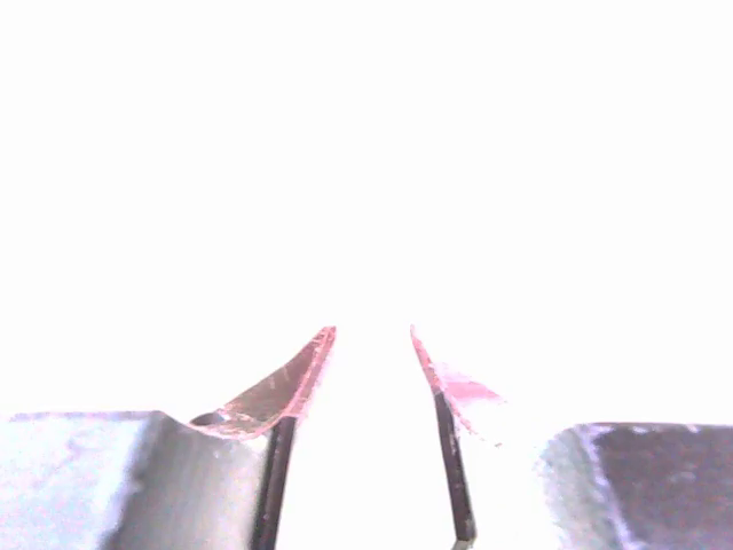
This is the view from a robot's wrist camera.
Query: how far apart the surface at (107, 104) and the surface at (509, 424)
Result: Roughly 23.0cm.
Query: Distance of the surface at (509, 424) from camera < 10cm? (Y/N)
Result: Y.
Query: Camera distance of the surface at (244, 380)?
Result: Roughly 21.7cm.
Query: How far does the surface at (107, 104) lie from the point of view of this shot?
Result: Roughly 21.0cm.
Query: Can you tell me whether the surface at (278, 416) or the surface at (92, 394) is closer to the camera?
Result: The surface at (278, 416).
